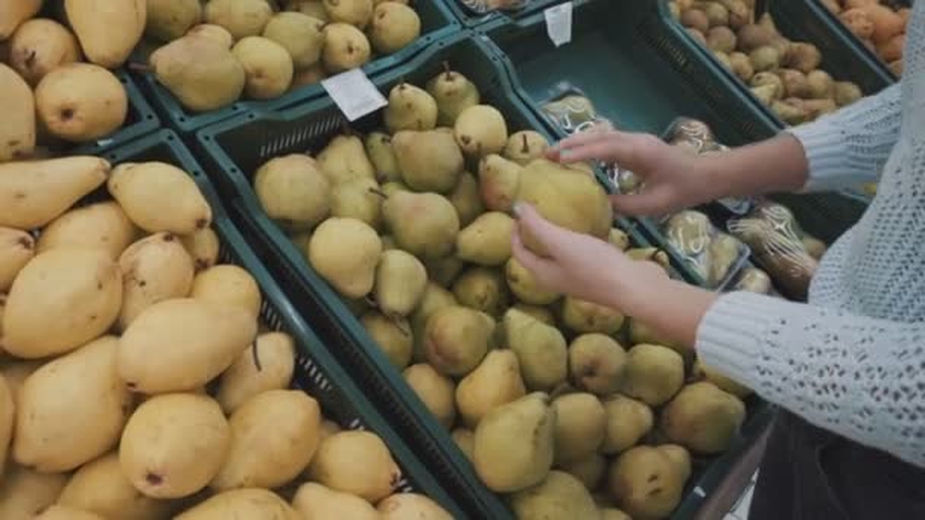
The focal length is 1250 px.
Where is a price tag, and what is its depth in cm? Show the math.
Location: (353, 93)
Opposite edges: (323, 79), (381, 107)
Size in pixels = sqrt((381 - 323)^2 + (107 - 79)^2) = 64 px
Actual size: about 6.6 cm
Depth = focal length * actual size / size in pixels = 1250 * 6.6 / 64 = 128.9 cm
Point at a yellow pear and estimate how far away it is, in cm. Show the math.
Location: (72, 409)
Opposite edges: (31, 466), (117, 339)
Size in pixels = sqrt((117 - 31)^2 + (466 - 339)^2) = 153 px
Actual size: about 11.1 cm
Depth = focal length * actual size / size in pixels = 1250 * 11.1 / 153 = 90.7 cm
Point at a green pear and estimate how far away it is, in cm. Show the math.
Location: (565, 199)
Opposite edges: (521, 175), (610, 224)
Size in pixels = sqrt((610 - 521)^2 + (224 - 175)^2) = 102 px
Actual size: about 8.8 cm
Depth = focal length * actual size / size in pixels = 1250 * 8.8 / 102 = 107.8 cm
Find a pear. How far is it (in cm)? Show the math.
Location: (158, 195)
Opposite edges: (110, 175), (210, 221)
Size in pixels = sqrt((210 - 110)^2 + (221 - 175)^2) = 110 px
Actual size: about 9.1 cm
Depth = focal length * actual size / size in pixels = 1250 * 9.1 / 110 = 103.4 cm
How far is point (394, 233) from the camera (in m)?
1.188
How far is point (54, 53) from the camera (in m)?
1.096
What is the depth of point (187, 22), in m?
1.217
